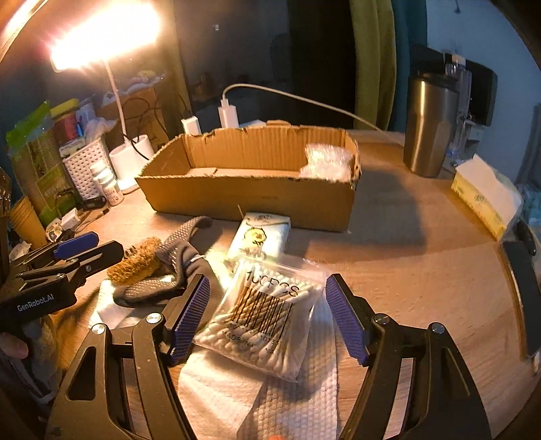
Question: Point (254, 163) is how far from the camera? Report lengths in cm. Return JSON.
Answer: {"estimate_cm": 30.8}

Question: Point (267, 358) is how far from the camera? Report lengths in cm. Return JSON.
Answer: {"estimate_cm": 10.8}

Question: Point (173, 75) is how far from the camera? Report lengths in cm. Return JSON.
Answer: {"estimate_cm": 39.3}

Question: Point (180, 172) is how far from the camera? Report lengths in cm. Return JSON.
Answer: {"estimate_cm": 31.7}

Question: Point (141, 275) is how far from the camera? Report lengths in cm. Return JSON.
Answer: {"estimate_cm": 16.9}

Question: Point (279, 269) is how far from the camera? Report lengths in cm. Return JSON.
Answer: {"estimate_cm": 15.6}

